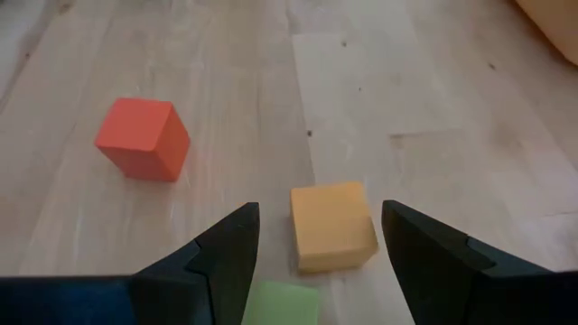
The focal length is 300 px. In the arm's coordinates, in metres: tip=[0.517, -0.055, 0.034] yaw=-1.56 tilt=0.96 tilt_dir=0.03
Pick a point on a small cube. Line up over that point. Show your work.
Small cube: pixel (331, 217)
Spot straight below the gripper: (317, 221)
Error right in the image ≈ 0.006 m
Error up in the image ≈ 0.002 m
Image right, in the arm's axes = (cos(yaw), sin(yaw)) = (cos(-1.56), sin(-1.56)) = (0.011, -1.000)
Image up, in the arm's axes = (-sin(yaw), cos(yaw)) = (1.000, 0.011)
Move = error right × image right + error up × image up = 0.006 × (0.011, -1.000) + 0.002 × (1.000, 0.011) = (0.002, -0.006) m
Target = tip + move = (0.517, -0.055) + (0.002, -0.006) = (0.519, -0.061) m
Length of the move = √(0.002² + (-0.006)²) = 0.006 m
Lined up already (within 0.02 m)? 0.006 < 0.02, so yes
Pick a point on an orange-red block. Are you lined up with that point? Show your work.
Orange-red block: pixel (143, 140)
Spot straight below the gripper: (317, 221)
Error right in the image ≈ -0.078 m
Error up in the image ≈ 0.037 m
Image right, in the arm's axes = (cos(yaw), sin(yaw)) = (cos(-1.56), sin(-1.56)) = (0.011, -1.000)
Image up, in the arm's axes = (-sin(yaw), cos(yaw)) = (1.000, 0.011)
Move = error right × image right + error up × image up = -0.078 × (0.011, -1.000) + 0.037 × (1.000, 0.011) = (0.036, 0.078) m
Target = tip + move = (0.517, -0.055) + (0.036, 0.078) = (0.553, 0.023) m
Length of the move = √(0.036² + 0.078²) = 0.086 m
Lined up (within 0.02 m)? 0.086 ≥ 0.02, so no
